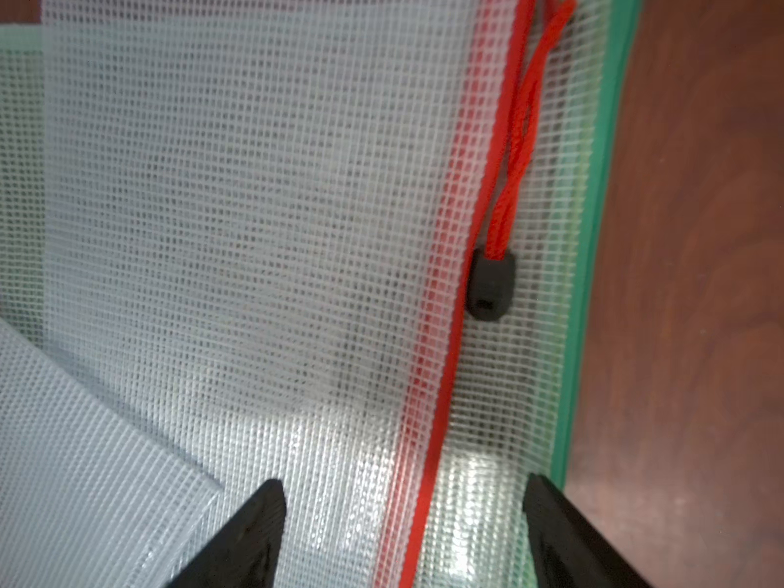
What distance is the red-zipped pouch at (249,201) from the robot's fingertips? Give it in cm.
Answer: 10.4
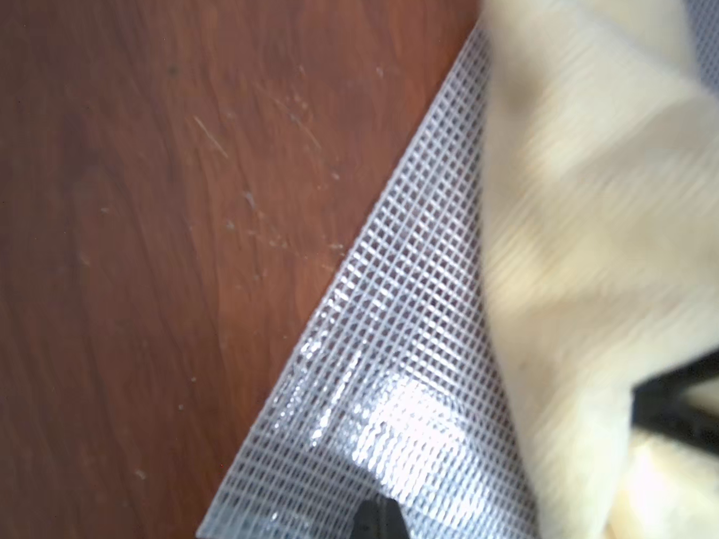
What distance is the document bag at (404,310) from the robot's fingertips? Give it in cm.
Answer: 4.9
